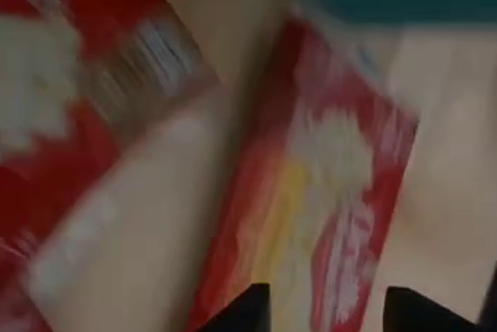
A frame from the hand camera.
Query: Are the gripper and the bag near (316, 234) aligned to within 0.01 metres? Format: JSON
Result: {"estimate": false}
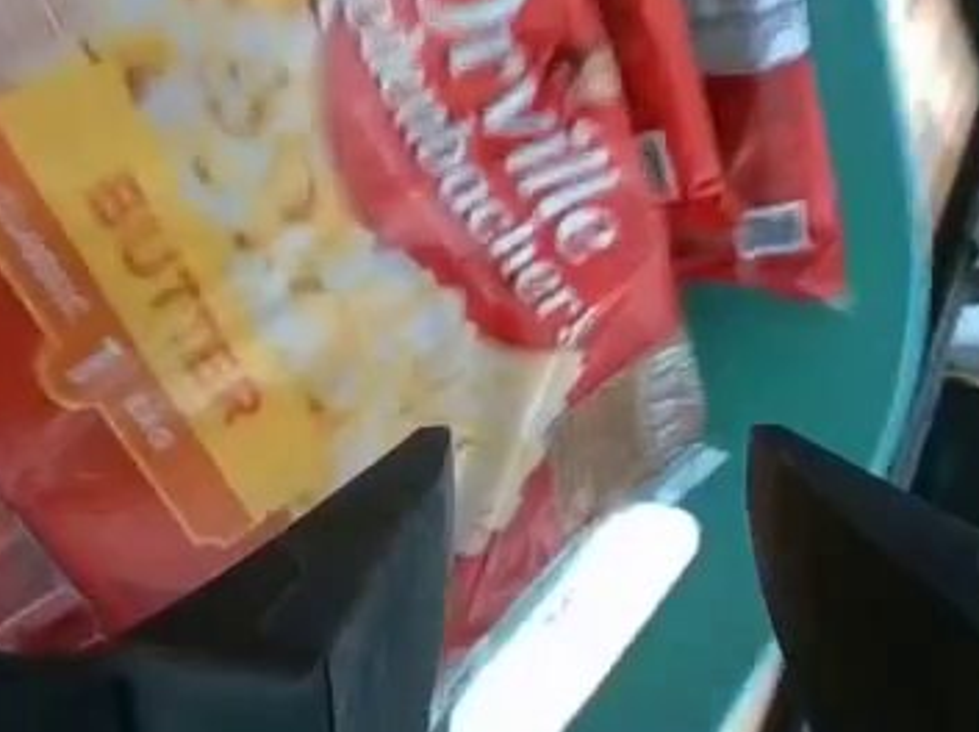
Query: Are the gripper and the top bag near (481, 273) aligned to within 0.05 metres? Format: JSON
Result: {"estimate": true}
